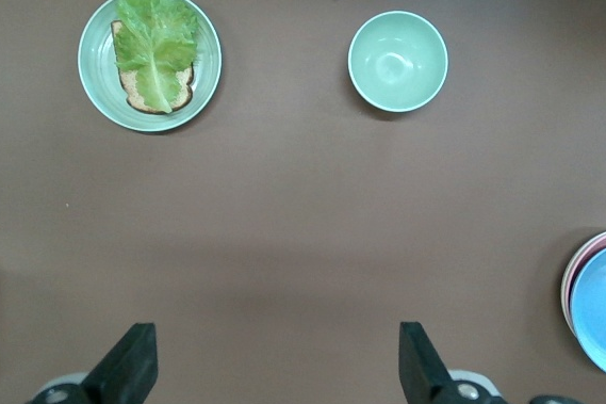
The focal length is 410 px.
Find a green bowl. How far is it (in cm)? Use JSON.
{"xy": [397, 52], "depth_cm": 58.1}
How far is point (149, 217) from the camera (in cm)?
60.1
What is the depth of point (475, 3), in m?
0.601
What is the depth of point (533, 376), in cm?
61.6
